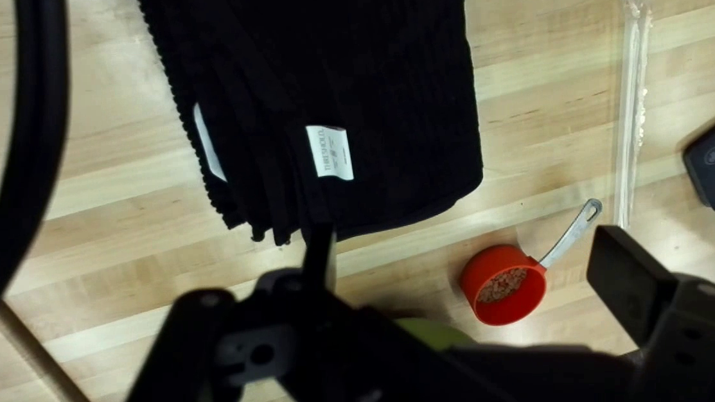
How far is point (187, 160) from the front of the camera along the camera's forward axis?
1.113 ft

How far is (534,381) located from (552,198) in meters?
0.37

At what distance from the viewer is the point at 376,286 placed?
434 mm

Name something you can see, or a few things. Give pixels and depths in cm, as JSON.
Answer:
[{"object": "table", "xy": [546, 121], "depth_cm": 38.0}, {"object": "measuring cup", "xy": [491, 262], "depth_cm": 42.2}]

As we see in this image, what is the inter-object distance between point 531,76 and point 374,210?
16.2 cm

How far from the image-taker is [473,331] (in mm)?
499

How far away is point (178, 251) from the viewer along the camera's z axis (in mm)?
375

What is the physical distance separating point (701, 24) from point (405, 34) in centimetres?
26.1

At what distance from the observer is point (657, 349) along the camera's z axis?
8.6 centimetres

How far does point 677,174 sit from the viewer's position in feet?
1.45

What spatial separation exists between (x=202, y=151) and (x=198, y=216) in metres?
0.07

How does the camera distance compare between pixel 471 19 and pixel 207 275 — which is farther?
pixel 207 275

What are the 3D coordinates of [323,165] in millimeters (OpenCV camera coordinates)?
(-23, -24, 320)

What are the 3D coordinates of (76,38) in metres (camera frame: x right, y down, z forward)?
(-0.167, -0.097, 0.288)

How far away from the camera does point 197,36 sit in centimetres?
27.4

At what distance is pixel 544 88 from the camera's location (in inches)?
14.36

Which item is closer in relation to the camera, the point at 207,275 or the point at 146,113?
the point at 146,113

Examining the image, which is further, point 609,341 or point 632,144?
point 609,341
